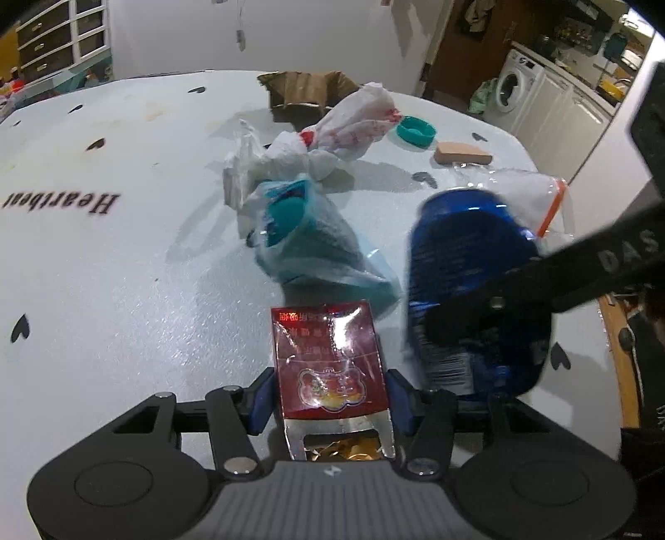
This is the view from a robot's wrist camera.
* **the spot at column 365, row 41 behind the spot at column 514, row 191 (depth):** 0.426 m
* **the spot at column 346, row 321 behind the spot at column 242, row 451 (depth):** 0.086 m
* **the spot at column 278, row 154 behind the spot at column 227, row 398 (depth):** 0.128 m
